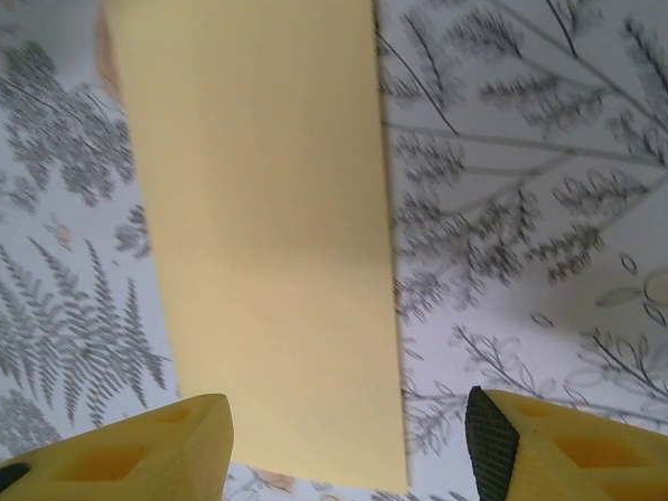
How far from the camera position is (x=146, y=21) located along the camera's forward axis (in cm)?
14.5

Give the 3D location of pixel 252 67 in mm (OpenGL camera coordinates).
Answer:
(-24, 55, -131)

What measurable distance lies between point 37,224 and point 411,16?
0.190m

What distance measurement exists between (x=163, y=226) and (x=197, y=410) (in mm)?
101

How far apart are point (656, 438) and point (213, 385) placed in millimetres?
148

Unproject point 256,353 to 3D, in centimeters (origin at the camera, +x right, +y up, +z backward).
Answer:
(-2.8, -3.7, -15.9)

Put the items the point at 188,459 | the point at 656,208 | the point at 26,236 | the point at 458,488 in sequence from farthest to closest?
the point at 26,236
the point at 458,488
the point at 656,208
the point at 188,459

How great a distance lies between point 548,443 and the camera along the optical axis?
0.219 ft

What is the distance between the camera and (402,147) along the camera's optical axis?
4.55 inches

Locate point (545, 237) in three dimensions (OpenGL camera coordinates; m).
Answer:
(0.052, 0.003, -0.105)

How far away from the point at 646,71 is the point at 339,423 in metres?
0.130

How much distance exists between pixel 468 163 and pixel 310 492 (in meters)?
0.132

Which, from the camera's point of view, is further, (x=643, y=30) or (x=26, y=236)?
(x=26, y=236)

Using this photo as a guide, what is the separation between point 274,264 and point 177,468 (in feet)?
0.278

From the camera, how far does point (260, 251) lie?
147 mm

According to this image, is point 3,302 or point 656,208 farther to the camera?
point 3,302

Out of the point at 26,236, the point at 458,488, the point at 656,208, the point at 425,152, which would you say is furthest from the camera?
the point at 26,236

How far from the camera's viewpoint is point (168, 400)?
190 millimetres

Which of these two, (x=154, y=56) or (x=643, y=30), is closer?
(x=643, y=30)

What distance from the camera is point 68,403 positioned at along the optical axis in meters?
0.231

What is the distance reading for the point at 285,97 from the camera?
0.420 feet

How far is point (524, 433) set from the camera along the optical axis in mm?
69

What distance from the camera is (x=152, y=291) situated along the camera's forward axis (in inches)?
6.98
